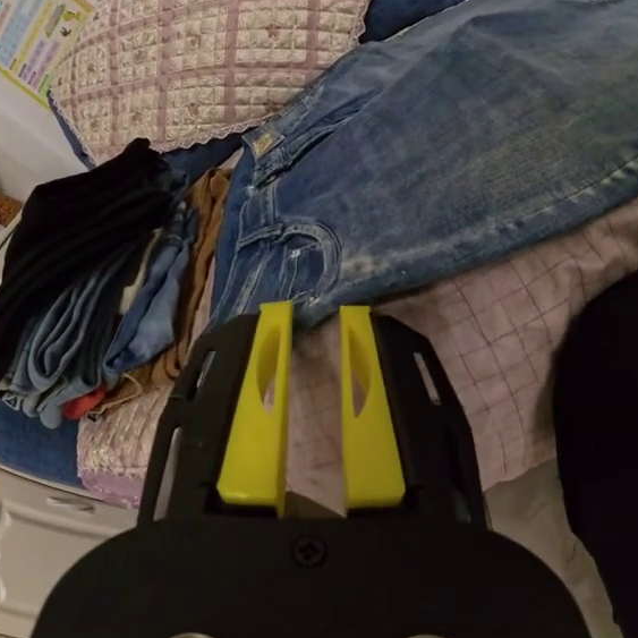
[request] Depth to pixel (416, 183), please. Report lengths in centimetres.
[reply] ~29.7 cm
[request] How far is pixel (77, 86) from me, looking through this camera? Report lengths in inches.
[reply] ~28.5 in
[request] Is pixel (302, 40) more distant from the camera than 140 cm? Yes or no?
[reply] no
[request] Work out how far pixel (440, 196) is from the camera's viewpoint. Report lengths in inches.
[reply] ~10.7 in
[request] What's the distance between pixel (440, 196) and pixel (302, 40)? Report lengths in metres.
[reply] ~0.674 m
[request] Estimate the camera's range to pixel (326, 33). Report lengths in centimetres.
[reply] ~58.6 cm
